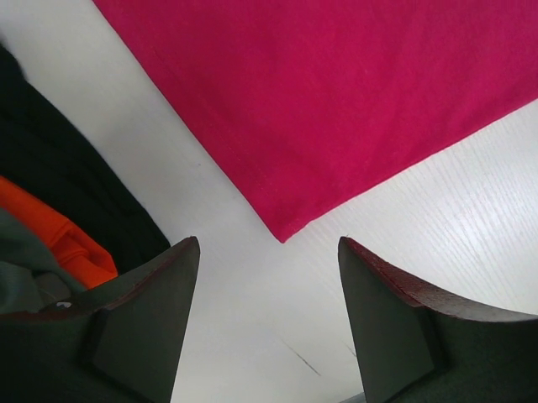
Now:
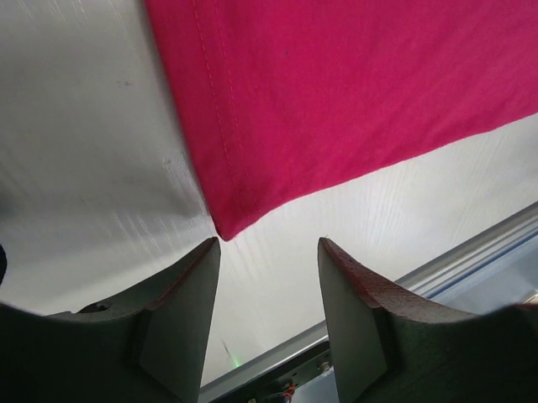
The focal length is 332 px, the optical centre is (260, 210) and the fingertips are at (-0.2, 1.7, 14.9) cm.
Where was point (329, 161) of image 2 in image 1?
[346, 173]
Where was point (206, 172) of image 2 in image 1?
[251, 199]
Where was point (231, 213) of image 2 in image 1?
[279, 223]
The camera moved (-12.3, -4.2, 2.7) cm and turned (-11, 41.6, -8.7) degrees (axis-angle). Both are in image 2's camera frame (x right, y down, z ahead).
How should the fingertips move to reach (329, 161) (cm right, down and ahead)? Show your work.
Match in image 1: (346, 173)
Lens distortion: small
With the camera's turn undone = (346, 173) rotated by (11, -41.6, 8.7) degrees = (100, 92)
Disparity in x = 100 − 329 = -229 px
Pixels from centre = 100 − 260 = -160 px
Depth = (focal length × move right − pixels from centre × move ahead) / disparity = (332 × (-12.3) − (-160) × 2.7) / (-229) = (-4083.6 − (-432)) / (-229) = -3651.6 / (-229) = 15.9 cm
Right of the camera = (x − centre x) × depth / focal length = (329 − 260) × 15.9 / 332 = 3.3 cm
Down from the camera = (y − centre y) × depth / focal length = (161 − 210) × 15.9 / 332 = -2.3 cm
Offset = (right, down, depth) − fingertips = (3.3, -2.3, 15.9) − (-0.2, 1.7, 14.9) = (3.5, -4.0, 1.0) cm
Between the fingers? no
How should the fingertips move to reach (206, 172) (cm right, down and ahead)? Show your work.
Match in image 1: (251, 199)
Lens distortion: small
With the camera's turn undone = (251, 199) rotated by (11, -41.6, 8.7) degrees = (-47, 88)
Disparity in x = -47 − 206 = -253 px
Pixels from centre = -47 − 260 = -307 px
Depth = (focal length × move right − pixels from centre × move ahead) / disparity = (332 × (-12.3) − (-307) × 2.7) / (-253) = (-4083.6 − (-828.9)) / (-253) = -3254.7 / (-253) = 12.9 cm
Right of the camera = (x − centre x) × depth / focal length = (206 − 260) × 12.9 / 332 = -2.1 cm
Down from the camera = (y − centre y) × depth / focal length = (172 − 210) × 12.9 / 332 = -1.5 cm
Offset = (right, down, depth) − fingertips = (-2.1, -1.5, 12.9) − (-0.2, 1.7, 14.9) = (-1.9, -3.2, -2.0) cm
Between the fingers? no
